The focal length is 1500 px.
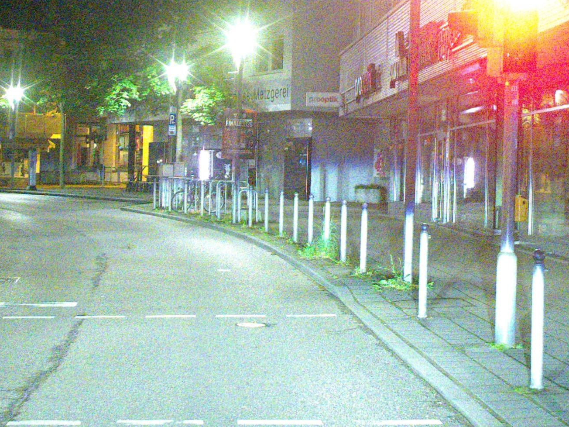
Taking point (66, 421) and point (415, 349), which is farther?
point (415, 349)

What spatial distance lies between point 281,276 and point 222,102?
32496 millimetres

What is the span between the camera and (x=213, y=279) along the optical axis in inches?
777

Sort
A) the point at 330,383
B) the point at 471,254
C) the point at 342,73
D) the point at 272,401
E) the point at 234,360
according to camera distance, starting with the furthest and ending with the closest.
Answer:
1. the point at 342,73
2. the point at 471,254
3. the point at 234,360
4. the point at 330,383
5. the point at 272,401

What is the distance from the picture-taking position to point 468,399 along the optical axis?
31.7ft

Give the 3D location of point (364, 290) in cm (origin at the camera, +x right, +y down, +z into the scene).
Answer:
(90, 87, 1705)

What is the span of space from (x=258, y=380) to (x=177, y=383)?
0.64 meters

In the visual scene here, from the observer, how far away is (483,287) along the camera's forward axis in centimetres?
1770

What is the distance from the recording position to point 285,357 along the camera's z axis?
39.2 ft

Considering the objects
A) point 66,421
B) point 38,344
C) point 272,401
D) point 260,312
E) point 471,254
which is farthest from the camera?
point 471,254

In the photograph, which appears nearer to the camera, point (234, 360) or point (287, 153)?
point (234, 360)

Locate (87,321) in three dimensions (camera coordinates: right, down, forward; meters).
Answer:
(-1.94, 1.05, 14.72)

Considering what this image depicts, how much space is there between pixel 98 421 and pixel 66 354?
323 centimetres

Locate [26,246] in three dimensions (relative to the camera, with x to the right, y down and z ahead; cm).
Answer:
(-466, 58, 2687)

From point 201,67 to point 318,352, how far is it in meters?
41.8

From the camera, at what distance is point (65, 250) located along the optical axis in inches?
1022

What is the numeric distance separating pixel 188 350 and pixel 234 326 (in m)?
1.78

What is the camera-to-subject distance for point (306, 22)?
53.4 meters

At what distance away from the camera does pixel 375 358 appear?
1191cm

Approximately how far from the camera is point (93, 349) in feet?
40.7

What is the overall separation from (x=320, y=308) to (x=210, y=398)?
243 inches

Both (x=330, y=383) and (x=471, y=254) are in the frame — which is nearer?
(x=330, y=383)

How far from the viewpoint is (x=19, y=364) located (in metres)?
11.5
